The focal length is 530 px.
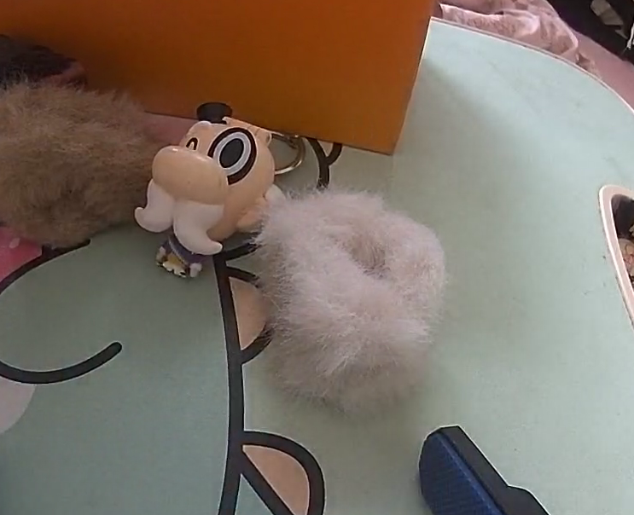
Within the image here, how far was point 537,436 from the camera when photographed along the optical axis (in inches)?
4.99

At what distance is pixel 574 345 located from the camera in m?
0.15

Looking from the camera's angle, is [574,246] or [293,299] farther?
[574,246]

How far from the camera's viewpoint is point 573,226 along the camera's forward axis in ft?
0.61

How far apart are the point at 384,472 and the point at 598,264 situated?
0.382 feet

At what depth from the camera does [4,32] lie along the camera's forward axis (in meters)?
0.16

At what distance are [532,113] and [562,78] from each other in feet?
0.23

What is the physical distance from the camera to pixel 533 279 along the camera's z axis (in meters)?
0.16

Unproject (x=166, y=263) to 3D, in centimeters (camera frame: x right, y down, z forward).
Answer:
(-4.1, 0.2, 14.1)

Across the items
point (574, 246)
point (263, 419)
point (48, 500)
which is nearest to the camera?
point (48, 500)

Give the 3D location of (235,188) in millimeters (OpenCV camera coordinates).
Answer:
(-20, -17, 129)

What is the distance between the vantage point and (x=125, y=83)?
0.18 meters

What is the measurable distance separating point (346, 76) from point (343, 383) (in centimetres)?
10.4

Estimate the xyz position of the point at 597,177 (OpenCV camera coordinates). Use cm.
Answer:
(12.9, -3.6, 21.4)

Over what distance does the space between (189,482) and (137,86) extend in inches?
5.51

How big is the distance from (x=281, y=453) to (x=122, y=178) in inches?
3.19

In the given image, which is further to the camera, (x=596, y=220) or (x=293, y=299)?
(x=596, y=220)

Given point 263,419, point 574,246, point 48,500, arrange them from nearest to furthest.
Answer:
point 48,500 < point 263,419 < point 574,246

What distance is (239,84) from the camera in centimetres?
17.6

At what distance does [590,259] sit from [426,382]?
9.0 centimetres

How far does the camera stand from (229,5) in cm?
15.3

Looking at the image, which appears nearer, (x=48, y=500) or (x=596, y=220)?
(x=48, y=500)

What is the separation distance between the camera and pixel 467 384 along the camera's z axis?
0.13 m
